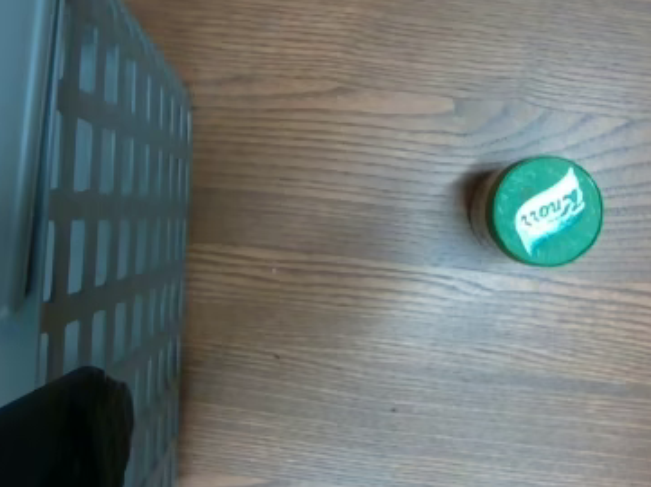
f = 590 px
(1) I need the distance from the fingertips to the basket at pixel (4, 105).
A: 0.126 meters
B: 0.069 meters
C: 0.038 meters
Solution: A
